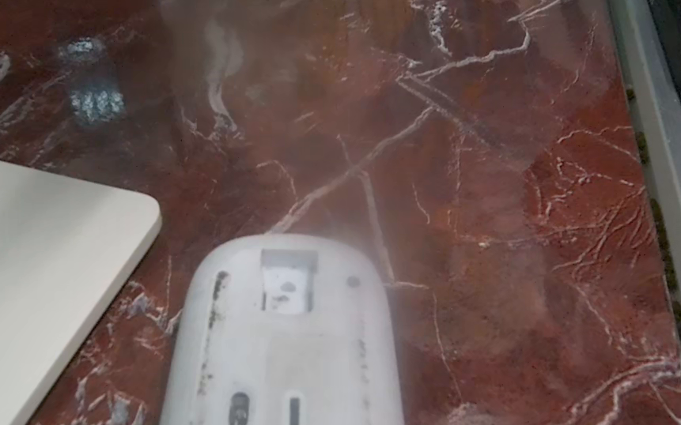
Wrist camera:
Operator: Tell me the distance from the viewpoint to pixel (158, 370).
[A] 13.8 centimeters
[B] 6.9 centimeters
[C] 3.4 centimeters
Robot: [A] 13.8 centimeters
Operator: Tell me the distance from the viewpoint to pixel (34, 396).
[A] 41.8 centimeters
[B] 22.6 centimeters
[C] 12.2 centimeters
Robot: [C] 12.2 centimeters
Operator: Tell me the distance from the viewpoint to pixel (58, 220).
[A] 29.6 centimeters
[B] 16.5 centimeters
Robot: [B] 16.5 centimeters
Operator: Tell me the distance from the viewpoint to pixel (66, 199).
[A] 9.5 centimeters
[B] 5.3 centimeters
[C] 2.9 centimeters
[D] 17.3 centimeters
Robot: [D] 17.3 centimeters
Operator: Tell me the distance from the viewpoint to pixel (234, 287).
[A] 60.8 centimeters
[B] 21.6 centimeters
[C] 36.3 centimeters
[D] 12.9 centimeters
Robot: [D] 12.9 centimeters
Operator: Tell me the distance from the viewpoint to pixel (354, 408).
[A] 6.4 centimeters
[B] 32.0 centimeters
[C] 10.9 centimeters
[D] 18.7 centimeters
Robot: [C] 10.9 centimeters
